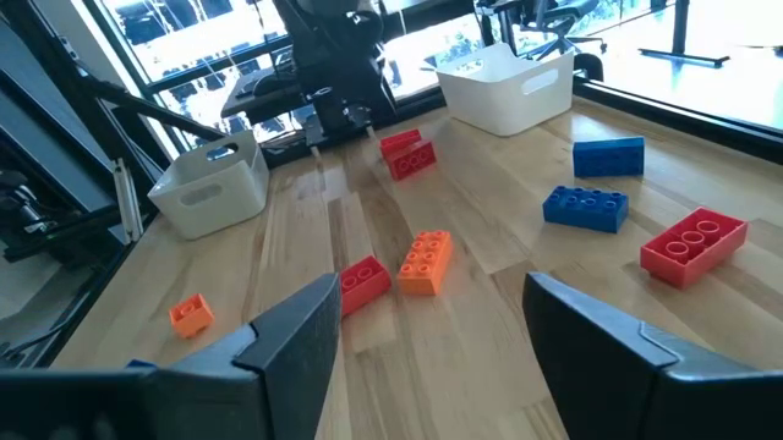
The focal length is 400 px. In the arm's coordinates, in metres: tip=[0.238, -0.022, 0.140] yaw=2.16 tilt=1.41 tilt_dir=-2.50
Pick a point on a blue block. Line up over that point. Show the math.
Blue block: pixel (578, 207)
Where the gripper would land: below the image
Gap right in the image ≈ 0.111 m
Gap up in the image ≈ 0.220 m
Image right, in the arm's axes = (cos(yaw), sin(yaw)) = (cos(2.16), sin(2.16)) = (-0.556, 0.831)
Image up, in the arm's axes = (-sin(yaw), cos(yaw)) = (-0.831, -0.556)
Move = gap right × image right + gap up × image up = 0.111 × (-0.556, 0.831) + 0.220 × (-0.831, -0.556) = (-0.245, -0.030) m
Target = tip + move = (0.238, -0.022) + (-0.245, -0.030) = (-0.007, -0.052) m
Length of the move = √((-0.245)² + (-0.030)²) = 0.247 m
Lined up before moving (within 0.02 m)? 0.247 ≥ 0.02, so no
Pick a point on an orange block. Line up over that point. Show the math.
Orange block: pixel (422, 270)
Where the gripper would land: below the image
Gap right in the image ≈ -0.031 m
Gap up in the image ≈ 0.184 m
Image right, in the arm's axes = (cos(yaw), sin(yaw)) = (cos(2.16), sin(2.16)) = (-0.556, 0.831)
Image up, in the arm's axes = (-sin(yaw), cos(yaw)) = (-0.831, -0.556)
Move = gap right × image right + gap up × image up = -0.031 × (-0.556, 0.831) + 0.184 × (-0.831, -0.556) = (-0.136, -0.128) m
Target = tip + move = (0.238, -0.022) + (-0.136, -0.128) = (0.102, -0.150) m
Length of the move = √((-0.136)² + (-0.128)²) = 0.187 m
Lined up before moving (within 0.02 m)? 0.187 ≥ 0.02, so no
